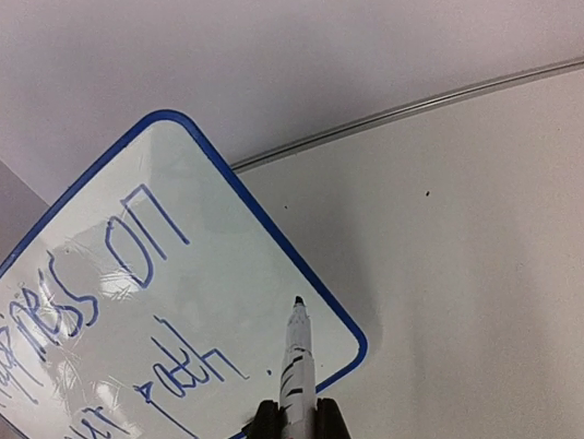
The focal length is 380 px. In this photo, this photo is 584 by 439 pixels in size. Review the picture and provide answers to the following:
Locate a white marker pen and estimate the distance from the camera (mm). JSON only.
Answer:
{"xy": [296, 392], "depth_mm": 94}

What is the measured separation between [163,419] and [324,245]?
0.225 meters

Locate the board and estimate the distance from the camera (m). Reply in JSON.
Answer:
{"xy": [242, 288], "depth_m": 0.230}

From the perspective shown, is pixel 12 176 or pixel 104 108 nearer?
pixel 104 108

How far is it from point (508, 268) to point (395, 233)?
0.112m

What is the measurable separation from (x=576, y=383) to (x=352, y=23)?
0.443 meters

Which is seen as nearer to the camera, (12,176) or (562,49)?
(562,49)

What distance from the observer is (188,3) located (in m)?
0.421

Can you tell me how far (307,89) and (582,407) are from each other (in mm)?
479

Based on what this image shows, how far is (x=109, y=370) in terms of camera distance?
0.781 ft

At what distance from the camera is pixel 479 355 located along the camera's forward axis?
233mm

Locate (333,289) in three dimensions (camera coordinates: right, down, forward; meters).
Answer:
(0.038, 0.064, 0.337)

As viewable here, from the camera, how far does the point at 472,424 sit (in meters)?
0.205

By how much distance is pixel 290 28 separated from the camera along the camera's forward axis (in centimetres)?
43.8

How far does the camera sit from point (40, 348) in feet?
0.748

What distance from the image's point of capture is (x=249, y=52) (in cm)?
47.1

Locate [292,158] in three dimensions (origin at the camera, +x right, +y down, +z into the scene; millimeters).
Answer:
(0, -82, 504)

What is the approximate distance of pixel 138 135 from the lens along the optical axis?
0.199 metres

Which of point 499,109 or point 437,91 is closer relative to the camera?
point 499,109
